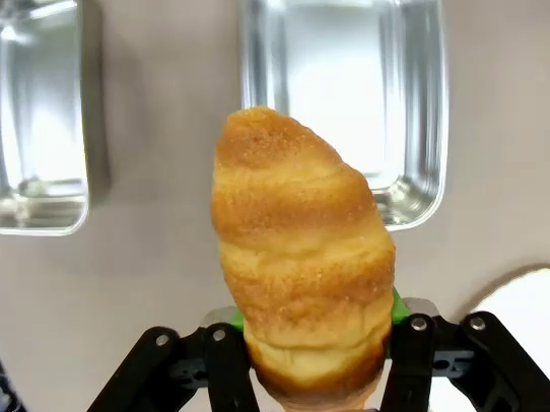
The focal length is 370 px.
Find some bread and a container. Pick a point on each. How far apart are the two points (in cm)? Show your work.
Bread: at (306, 246), depth ~ 9.7 cm
Container: at (343, 43), depth ~ 25.8 cm
Difference in the image plane ~ 12.5 cm
Depth difference = 25.8 - 9.7 = 16.1 cm
Total distance = sqrt(difference in the image plane**2 + depth difference**2) = sqrt(12.5**2 + 16.1**2) = 20.4 cm
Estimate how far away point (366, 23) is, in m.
0.26
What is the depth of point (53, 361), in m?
0.31
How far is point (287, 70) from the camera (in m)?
0.26
